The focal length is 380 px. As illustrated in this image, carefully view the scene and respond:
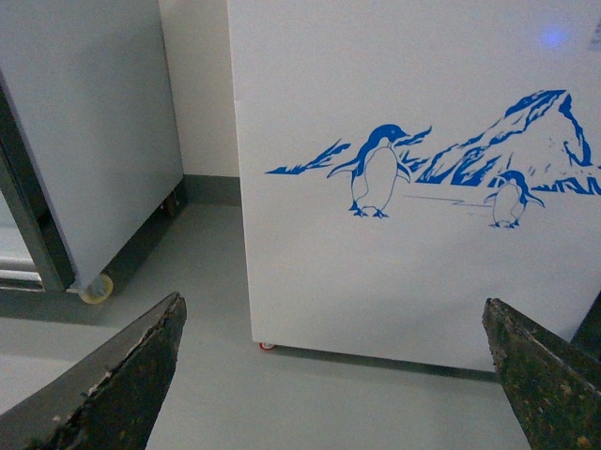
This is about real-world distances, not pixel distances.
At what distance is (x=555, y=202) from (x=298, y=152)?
314mm

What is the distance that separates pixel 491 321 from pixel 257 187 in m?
0.420

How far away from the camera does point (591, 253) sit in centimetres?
47.0

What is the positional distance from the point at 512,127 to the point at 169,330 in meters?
0.437

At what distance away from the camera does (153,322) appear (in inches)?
3.28

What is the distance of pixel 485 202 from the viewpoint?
456mm

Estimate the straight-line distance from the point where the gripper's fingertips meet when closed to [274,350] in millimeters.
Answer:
660

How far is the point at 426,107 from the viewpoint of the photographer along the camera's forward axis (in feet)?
1.351

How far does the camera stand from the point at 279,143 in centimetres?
45.9

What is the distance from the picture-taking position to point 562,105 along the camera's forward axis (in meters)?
0.391

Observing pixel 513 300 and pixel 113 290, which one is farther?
pixel 113 290

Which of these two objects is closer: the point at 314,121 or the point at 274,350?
the point at 314,121

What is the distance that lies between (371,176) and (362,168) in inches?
0.60

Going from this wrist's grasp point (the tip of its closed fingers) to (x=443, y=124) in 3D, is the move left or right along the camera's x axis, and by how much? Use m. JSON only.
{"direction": "right", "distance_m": 0.152}

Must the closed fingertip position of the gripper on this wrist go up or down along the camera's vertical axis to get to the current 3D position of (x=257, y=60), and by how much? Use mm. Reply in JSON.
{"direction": "up", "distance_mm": 210}

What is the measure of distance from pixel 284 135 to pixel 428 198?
195 millimetres

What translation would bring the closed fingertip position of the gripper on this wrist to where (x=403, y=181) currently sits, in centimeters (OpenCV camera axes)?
(11.7, -8.1, 35.7)

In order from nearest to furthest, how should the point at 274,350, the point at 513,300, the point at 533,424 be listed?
the point at 533,424, the point at 513,300, the point at 274,350

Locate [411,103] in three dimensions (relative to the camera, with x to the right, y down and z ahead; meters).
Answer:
(0.123, -0.140, 0.412)

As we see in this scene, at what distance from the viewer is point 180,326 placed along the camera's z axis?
0.319 ft

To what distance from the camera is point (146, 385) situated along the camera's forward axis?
0.261 feet

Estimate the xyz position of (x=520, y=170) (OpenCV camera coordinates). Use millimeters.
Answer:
(255, -70, 429)

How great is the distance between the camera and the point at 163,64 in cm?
91.9

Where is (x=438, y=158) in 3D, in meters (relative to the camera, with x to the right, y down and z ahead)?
(0.162, -0.084, 0.438)

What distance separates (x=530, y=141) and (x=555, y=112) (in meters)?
0.036

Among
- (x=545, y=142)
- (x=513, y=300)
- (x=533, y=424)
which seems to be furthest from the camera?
(x=513, y=300)
